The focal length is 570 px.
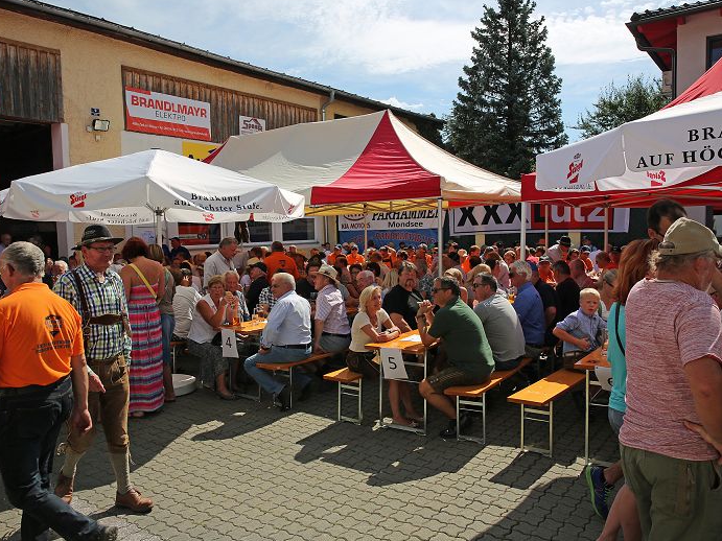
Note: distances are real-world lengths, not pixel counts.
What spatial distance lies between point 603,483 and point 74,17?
13.5m

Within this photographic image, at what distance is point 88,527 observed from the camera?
3.01 meters

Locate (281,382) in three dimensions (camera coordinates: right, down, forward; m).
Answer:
(-0.90, 1.27, 6.42)

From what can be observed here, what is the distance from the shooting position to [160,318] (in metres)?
6.24

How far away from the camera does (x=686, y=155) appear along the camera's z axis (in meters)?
3.54

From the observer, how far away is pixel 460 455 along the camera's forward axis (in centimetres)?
479

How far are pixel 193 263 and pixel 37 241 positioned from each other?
3.08 m

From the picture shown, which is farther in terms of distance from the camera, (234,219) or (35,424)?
(234,219)

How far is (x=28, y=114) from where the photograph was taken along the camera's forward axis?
12.0 m

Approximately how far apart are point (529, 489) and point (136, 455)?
3289mm

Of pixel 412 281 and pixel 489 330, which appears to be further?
pixel 412 281

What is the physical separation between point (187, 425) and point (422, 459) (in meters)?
2.47

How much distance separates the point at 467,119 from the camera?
26.7 meters

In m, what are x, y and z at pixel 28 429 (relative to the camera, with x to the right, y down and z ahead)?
(-1.74, 0.83, 2.99)

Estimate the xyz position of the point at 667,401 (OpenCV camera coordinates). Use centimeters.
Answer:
(120, 51, 221)

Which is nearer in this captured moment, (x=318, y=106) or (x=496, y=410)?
(x=496, y=410)

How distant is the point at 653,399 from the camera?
7.41 feet

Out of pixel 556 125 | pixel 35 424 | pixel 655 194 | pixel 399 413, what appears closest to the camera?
pixel 35 424

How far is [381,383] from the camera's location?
5.65 metres

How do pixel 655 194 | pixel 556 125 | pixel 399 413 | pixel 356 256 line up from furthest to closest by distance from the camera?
pixel 556 125 → pixel 356 256 → pixel 655 194 → pixel 399 413

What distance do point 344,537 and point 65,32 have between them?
42.7 feet

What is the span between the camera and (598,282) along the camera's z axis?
20.9ft

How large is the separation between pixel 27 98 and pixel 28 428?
11302 mm
